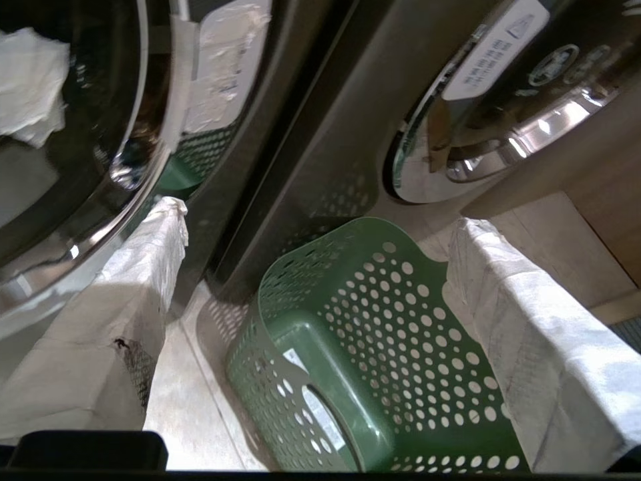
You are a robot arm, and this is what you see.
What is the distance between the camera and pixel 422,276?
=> 59.8 centimetres.
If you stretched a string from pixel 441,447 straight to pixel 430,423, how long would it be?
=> 4.4 centimetres.
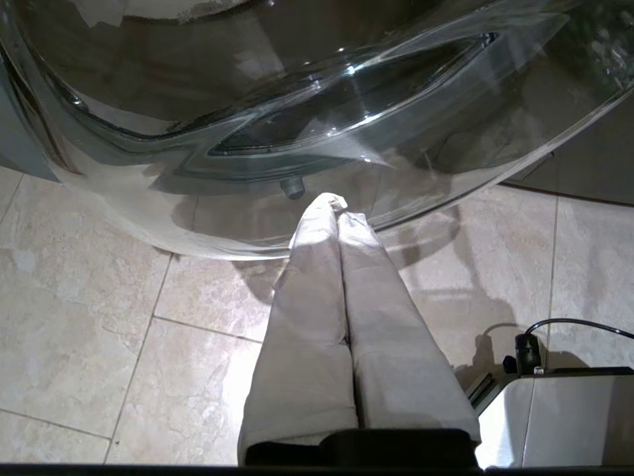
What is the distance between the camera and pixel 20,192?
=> 79.5 centimetres.
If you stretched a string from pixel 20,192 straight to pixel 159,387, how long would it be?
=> 46.5 centimetres.
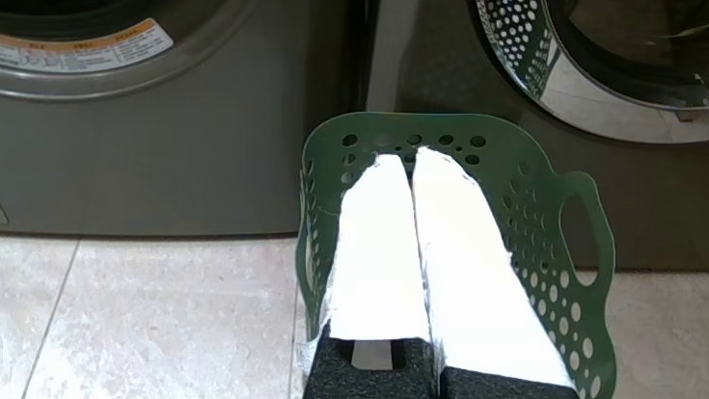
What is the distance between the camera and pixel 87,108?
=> 73.9 centimetres.
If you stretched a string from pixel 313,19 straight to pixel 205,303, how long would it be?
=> 43.5 centimetres.
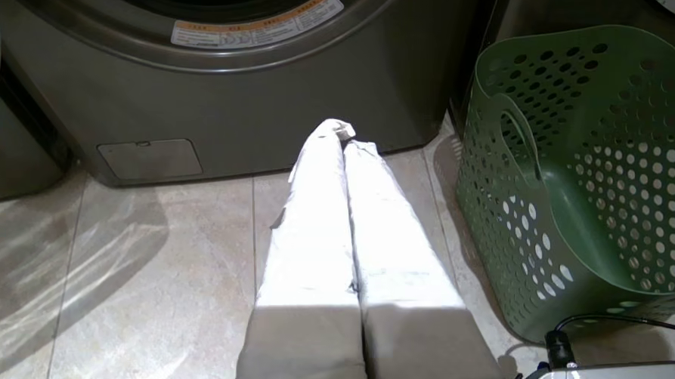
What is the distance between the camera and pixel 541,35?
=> 69.3 centimetres.
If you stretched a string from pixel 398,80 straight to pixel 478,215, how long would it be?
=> 24.2 centimetres.
